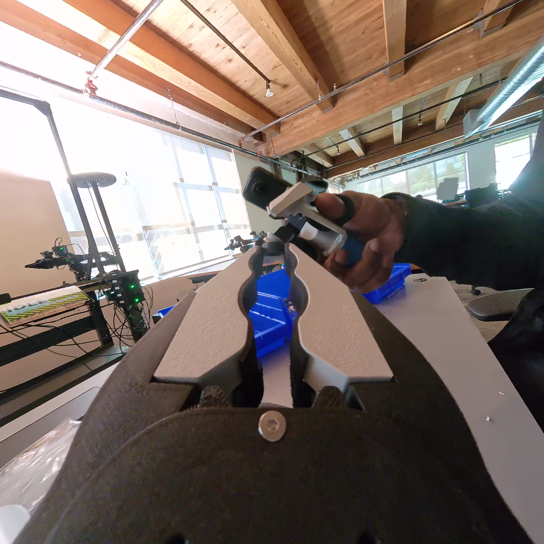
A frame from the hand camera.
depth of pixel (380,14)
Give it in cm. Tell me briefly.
The distance between the lens and pixel (380,14) is 291.6cm.

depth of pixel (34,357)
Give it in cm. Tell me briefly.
The distance between the lens and pixel (34,357) is 180.1cm.

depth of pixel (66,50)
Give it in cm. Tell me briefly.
The distance between the lens and pixel (66,50) is 220.3cm.

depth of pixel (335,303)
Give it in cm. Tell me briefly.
The distance between the lens and pixel (335,303) is 8.9cm.

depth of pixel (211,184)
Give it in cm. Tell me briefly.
The distance between the lens and pixel (211,184) is 404.9cm.

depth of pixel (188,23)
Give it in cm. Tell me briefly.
The distance between the lens and pixel (188,23) is 254.1cm.

